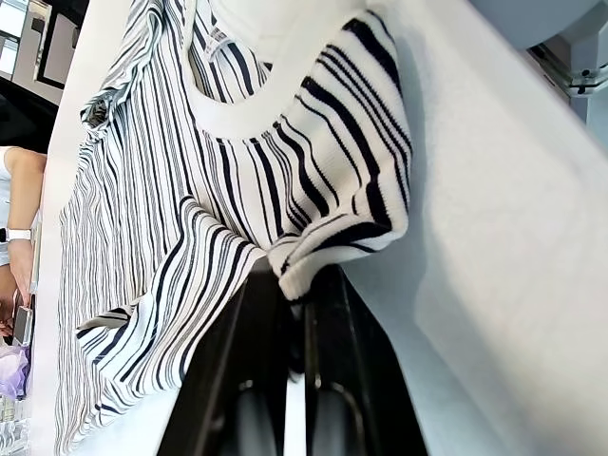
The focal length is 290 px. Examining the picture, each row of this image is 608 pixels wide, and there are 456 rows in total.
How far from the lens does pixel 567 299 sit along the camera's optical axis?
64 mm

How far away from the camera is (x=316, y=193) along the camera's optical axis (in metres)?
0.096

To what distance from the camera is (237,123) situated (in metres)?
0.143

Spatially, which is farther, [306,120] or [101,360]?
[101,360]

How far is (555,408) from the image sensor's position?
6.4cm

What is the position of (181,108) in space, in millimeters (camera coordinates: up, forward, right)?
(88, 188, -81)

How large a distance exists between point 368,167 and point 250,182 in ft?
0.218

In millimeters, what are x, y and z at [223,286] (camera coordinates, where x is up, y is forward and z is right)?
(-19, 130, -38)

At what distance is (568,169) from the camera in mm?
66

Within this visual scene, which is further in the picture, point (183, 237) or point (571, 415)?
point (183, 237)

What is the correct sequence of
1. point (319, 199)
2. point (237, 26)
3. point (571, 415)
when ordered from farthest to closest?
point (237, 26) → point (319, 199) → point (571, 415)

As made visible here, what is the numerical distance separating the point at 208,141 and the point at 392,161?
0.118 meters

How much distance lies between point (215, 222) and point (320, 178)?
0.071 meters

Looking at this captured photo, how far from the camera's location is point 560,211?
6.6 cm

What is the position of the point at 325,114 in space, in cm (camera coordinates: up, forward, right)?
(4.3, 9.5, 0.6)

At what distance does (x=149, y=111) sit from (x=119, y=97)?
76 mm

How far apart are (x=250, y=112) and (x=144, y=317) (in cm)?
12.9

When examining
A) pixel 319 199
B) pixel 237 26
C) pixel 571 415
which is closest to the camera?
pixel 571 415

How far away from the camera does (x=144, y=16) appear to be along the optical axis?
24.0 cm

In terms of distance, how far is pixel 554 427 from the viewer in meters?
0.064

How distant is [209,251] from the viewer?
0.141 m

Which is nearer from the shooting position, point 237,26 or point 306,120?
point 306,120

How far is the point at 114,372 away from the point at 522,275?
215 mm
